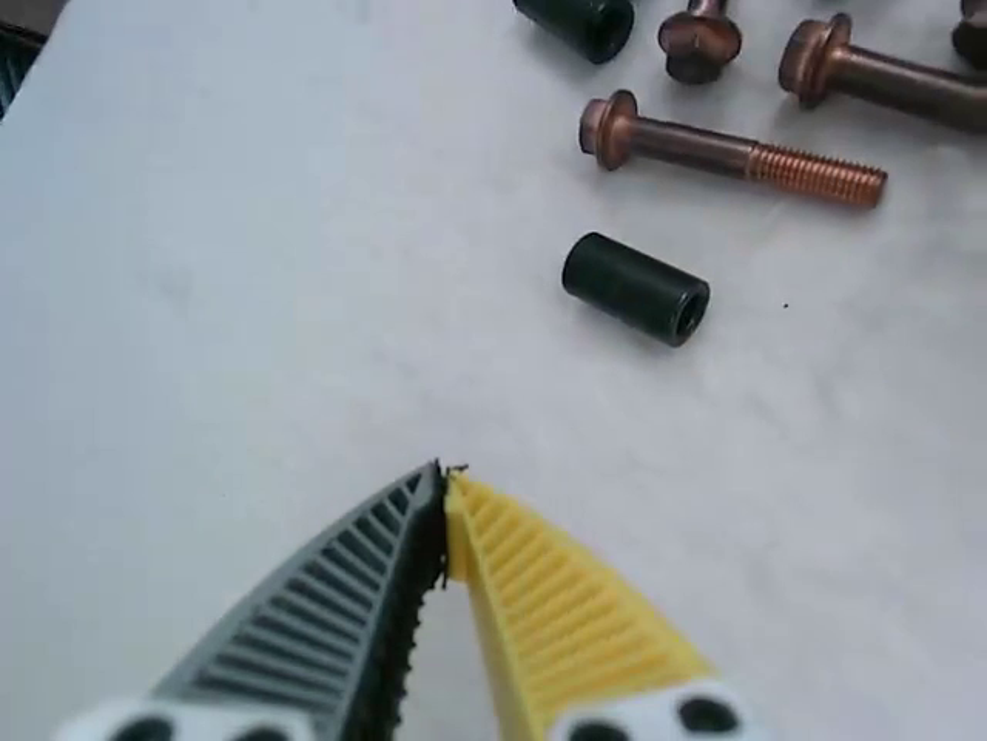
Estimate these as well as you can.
- the lone sleeve real-world length (mm): 40
- the lone sleeve est. width (mm): 18
- estimated 3D distance, the lone sleeve at column 636, row 289 to the bolt at column 727, row 150 (mm): 42
